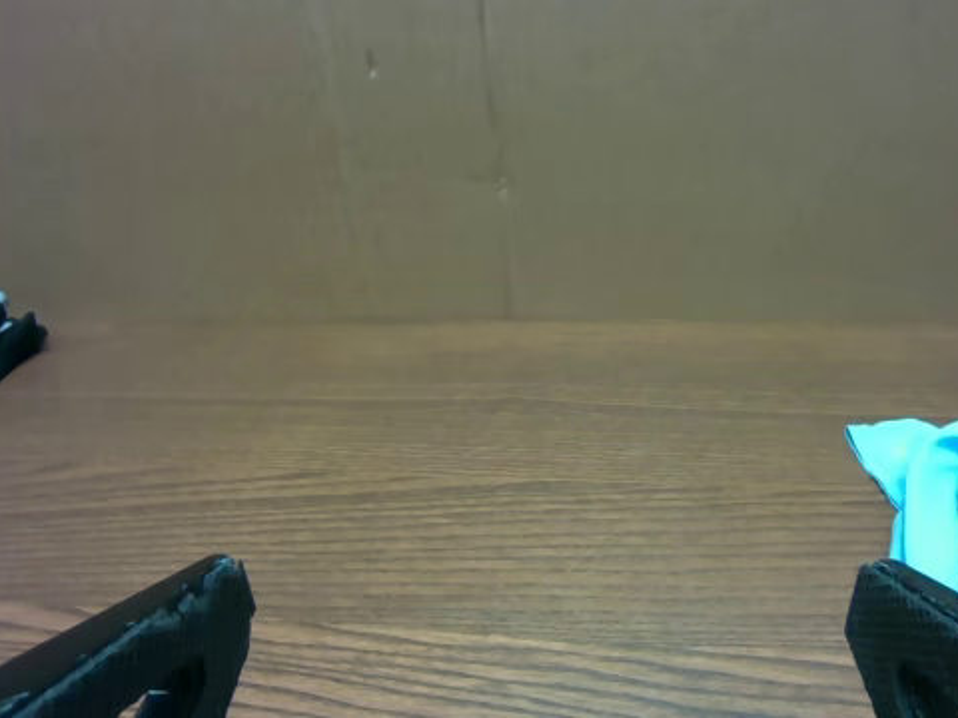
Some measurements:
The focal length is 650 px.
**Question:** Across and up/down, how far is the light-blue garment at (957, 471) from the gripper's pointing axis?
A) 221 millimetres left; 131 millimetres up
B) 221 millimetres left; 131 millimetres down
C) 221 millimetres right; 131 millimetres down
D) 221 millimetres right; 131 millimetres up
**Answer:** C) 221 millimetres right; 131 millimetres down

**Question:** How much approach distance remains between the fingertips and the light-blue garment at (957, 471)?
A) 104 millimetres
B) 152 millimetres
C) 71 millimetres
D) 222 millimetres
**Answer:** D) 222 millimetres

